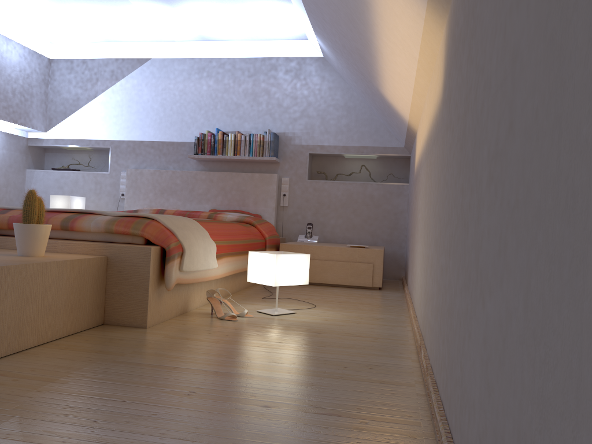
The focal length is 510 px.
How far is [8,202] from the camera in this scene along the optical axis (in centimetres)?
555

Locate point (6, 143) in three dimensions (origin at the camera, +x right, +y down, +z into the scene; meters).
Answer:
(-3.10, -0.84, 5.47)

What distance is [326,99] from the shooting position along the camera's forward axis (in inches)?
204

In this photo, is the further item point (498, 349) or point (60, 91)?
point (60, 91)

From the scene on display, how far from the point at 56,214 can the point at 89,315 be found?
616 millimetres

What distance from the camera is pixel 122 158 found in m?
5.58

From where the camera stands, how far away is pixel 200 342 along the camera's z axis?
2053 mm

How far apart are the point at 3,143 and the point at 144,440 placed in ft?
17.3

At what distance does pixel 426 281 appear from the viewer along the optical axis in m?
2.11

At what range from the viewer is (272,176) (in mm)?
5169

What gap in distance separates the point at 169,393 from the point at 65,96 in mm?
5176

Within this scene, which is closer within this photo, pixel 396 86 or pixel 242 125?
pixel 396 86

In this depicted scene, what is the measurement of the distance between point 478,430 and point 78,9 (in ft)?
16.8

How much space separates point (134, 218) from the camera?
8.11 feet

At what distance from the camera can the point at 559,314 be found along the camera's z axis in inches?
18.3

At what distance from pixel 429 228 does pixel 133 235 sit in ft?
4.36

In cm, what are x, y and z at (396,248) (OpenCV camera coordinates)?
(99, 26, 503)

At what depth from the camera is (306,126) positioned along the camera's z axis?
17.1 ft

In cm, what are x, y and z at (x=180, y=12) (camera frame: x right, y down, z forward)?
(-106, -192, 470)

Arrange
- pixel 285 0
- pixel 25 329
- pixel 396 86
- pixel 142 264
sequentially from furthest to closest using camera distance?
pixel 285 0
pixel 396 86
pixel 142 264
pixel 25 329

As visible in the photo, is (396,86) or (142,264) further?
(396,86)

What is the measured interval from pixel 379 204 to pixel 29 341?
12.3 ft

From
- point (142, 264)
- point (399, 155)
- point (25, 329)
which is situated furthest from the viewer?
point (399, 155)
